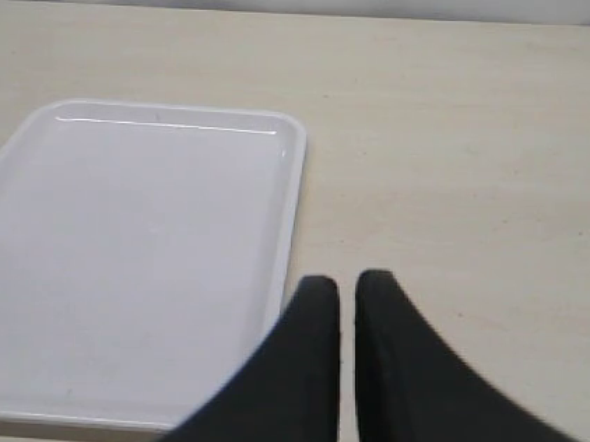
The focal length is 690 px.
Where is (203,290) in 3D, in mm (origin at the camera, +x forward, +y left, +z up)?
(373, 48, -36)

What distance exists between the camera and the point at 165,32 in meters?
0.620

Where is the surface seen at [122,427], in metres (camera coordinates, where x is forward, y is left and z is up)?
(0.306, 0.073, -0.087)

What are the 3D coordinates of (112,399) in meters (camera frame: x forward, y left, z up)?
(0.318, 0.080, -0.078)

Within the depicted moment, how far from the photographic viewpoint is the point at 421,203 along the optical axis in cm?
43.7

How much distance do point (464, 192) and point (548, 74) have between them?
19.8 centimetres

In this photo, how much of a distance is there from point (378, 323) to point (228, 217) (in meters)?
0.329

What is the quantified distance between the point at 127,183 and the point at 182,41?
0.702ft

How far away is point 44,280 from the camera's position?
0.378 m

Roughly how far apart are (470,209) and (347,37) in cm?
26.1

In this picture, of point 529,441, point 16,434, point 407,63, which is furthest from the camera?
point 407,63

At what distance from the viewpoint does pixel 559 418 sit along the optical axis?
323 millimetres

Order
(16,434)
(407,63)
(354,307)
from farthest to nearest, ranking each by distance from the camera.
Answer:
(407,63) > (16,434) > (354,307)

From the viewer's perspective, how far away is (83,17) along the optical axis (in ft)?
2.104

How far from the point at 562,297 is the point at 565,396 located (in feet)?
0.218

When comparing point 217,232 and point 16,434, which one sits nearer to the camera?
point 16,434

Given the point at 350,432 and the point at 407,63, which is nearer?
the point at 350,432

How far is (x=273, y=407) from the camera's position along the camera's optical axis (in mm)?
75

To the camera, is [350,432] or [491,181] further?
[491,181]

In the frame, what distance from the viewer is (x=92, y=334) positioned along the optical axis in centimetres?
34.7

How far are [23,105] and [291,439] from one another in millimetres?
505

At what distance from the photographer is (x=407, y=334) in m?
0.092

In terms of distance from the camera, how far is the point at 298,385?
80 mm
